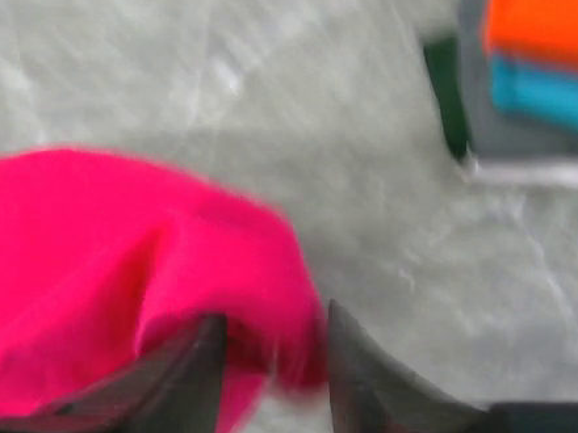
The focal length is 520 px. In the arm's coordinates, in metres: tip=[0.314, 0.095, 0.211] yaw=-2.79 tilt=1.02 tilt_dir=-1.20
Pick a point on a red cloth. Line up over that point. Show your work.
Red cloth: pixel (21, 276)
Where the gripper would land: (296, 323)
Offset right in the picture ~ -0.177 m
Offset up in the picture ~ 0.029 m
Picture right, in the arm's axes = (cos(yaw), sin(yaw)) = (cos(-2.79), sin(-2.79)) = (-0.939, -0.344)
Picture up, in the arm's axes = (-sin(yaw), cos(yaw)) = (0.344, -0.939)
Move = offset right * picture right + offset up * picture up = -0.177 * (-0.939, -0.344) + 0.029 * (0.344, -0.939) = (0.176, 0.034) m
Target = tip + move = (0.314, 0.095) + (0.176, 0.034) = (0.490, 0.129) m
Length of the move = sqrt(0.176**2 + 0.034**2) = 0.179 m
Already lined up (within 0.02 m)? 0.179 >= 0.02, so no
